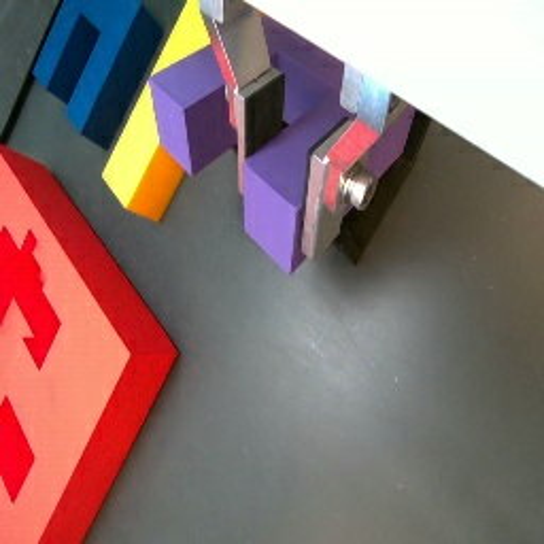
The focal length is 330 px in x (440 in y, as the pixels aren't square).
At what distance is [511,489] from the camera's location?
173mm

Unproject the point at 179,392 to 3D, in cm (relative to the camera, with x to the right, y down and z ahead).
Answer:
(-6.7, 6.9, 25.9)

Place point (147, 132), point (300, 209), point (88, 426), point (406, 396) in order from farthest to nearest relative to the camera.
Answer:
point (147, 132), point (88, 426), point (406, 396), point (300, 209)

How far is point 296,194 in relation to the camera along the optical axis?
139 mm

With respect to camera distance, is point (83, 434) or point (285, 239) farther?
point (83, 434)

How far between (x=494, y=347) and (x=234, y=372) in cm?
16.2

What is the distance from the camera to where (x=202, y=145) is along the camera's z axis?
0.607 feet

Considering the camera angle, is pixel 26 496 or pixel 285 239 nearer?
pixel 285 239

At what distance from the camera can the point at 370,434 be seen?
20.3cm

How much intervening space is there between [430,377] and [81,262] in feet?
0.828

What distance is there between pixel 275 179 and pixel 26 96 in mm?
391

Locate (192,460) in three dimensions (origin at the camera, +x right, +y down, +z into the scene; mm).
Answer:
(-55, 105, 249)

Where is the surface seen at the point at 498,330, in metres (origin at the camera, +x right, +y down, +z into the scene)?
(0.129, 0.023, 0.182)

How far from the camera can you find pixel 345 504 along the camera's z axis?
204mm

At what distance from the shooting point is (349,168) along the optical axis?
11.4 centimetres

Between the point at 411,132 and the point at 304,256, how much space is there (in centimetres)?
9.5

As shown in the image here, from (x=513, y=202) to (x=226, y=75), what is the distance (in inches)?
6.56

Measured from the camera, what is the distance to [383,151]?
0.562 feet

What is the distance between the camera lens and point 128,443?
10.38 inches

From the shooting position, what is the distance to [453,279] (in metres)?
0.194

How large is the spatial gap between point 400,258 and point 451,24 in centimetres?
15.8

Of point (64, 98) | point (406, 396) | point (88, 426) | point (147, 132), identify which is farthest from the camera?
point (64, 98)

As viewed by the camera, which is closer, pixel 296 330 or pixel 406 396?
pixel 406 396
